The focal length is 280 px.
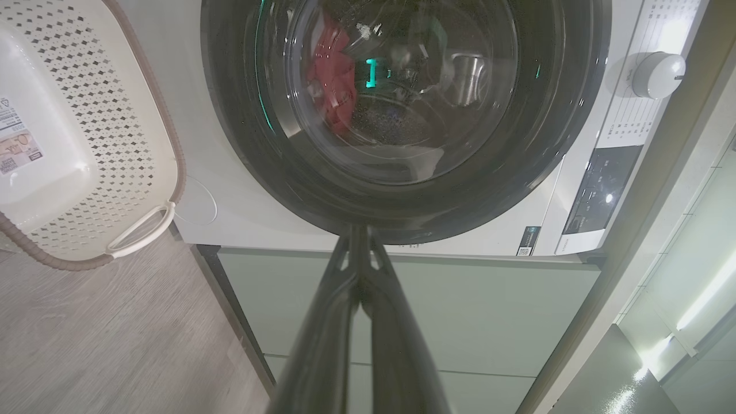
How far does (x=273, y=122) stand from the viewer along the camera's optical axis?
416mm

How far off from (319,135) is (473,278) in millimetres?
417

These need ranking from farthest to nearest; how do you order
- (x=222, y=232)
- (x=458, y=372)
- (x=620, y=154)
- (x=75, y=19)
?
(x=458, y=372) → (x=222, y=232) → (x=620, y=154) → (x=75, y=19)

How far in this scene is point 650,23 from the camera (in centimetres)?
32.9

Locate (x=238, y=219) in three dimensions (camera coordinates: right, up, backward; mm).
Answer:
(-258, -3, -563)

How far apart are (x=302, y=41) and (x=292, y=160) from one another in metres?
0.174

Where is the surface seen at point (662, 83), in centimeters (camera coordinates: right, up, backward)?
(38.5, 17.6, -34.8)

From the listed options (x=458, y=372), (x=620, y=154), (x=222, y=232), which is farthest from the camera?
(x=458, y=372)

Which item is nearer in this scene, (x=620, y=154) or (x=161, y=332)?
(x=620, y=154)

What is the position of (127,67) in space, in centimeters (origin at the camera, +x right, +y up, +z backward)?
(-33.2, 20.8, -37.4)

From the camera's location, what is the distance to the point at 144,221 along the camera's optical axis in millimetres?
396

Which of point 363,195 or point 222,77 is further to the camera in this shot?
point 363,195

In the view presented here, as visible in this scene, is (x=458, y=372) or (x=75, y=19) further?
(x=458, y=372)

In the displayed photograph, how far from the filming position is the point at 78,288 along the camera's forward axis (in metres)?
0.433

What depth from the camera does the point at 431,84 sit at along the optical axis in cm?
43.0

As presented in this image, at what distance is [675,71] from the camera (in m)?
0.339

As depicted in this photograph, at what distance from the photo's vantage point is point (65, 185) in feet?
1.321

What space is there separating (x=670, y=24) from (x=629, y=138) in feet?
0.491

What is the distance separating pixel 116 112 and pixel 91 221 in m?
0.166

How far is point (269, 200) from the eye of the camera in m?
0.527

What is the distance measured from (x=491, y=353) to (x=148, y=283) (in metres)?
0.829

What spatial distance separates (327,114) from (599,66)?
0.390 m

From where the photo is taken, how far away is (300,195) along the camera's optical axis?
1.526ft
